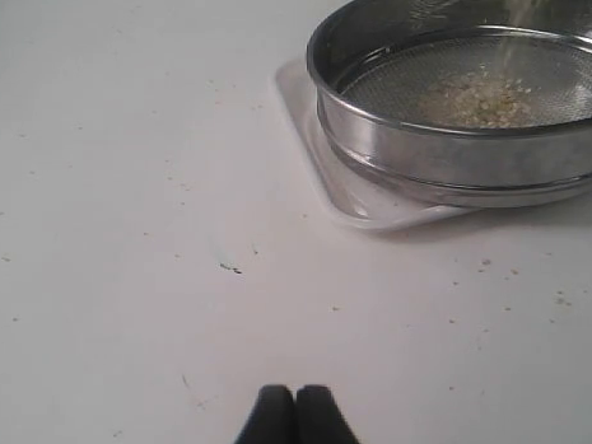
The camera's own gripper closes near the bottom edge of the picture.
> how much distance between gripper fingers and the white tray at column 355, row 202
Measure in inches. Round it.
Approx. 10 in.
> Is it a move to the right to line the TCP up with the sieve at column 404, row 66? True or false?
True.
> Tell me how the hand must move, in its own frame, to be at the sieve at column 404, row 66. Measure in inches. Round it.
Right 3 in, up 2 in, forward 14 in.
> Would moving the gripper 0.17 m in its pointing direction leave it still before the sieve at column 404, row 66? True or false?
True.
